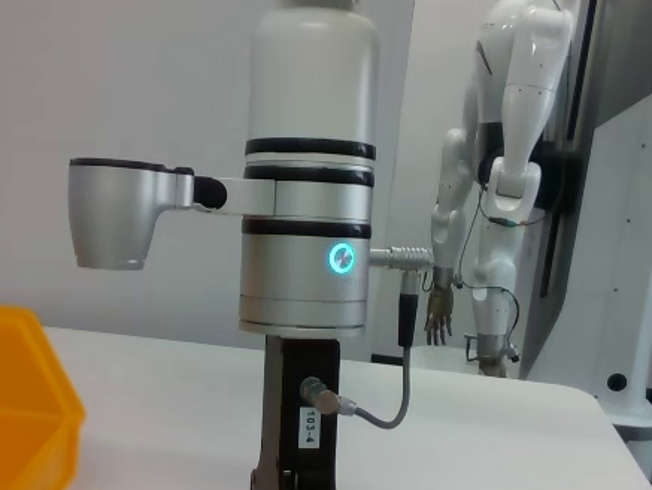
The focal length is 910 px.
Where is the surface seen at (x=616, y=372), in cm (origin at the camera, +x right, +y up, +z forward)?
(69.1, -30.5, 220.4)

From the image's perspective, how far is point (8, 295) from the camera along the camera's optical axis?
0.910 m

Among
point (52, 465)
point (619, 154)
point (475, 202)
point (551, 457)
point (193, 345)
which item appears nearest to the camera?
point (52, 465)

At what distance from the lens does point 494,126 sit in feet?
7.100

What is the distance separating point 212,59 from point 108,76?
101 mm

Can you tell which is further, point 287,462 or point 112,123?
point 112,123

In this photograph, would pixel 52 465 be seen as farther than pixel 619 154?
No

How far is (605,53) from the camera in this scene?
6.702ft

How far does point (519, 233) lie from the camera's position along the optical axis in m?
1.990

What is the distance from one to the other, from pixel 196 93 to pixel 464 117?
1.613m

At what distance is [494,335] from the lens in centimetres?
199.8

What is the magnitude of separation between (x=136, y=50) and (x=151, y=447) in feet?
1.313

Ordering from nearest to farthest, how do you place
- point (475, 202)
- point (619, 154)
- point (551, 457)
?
1. point (551, 457)
2. point (619, 154)
3. point (475, 202)

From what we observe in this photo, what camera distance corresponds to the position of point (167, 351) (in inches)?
32.54

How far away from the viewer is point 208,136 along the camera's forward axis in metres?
0.876

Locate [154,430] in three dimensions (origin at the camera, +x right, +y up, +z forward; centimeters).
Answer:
(-12.6, -13.7, 66.0)

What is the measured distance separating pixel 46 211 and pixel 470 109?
5.263 ft

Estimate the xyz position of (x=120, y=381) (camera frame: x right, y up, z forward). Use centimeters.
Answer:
(-17.1, -11.4, 74.7)

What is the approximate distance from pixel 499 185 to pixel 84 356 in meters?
1.345

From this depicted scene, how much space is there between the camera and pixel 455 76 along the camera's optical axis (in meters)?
2.742

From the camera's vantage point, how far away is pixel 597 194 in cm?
211.0

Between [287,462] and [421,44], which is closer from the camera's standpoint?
[287,462]

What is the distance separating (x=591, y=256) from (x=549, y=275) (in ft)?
0.336
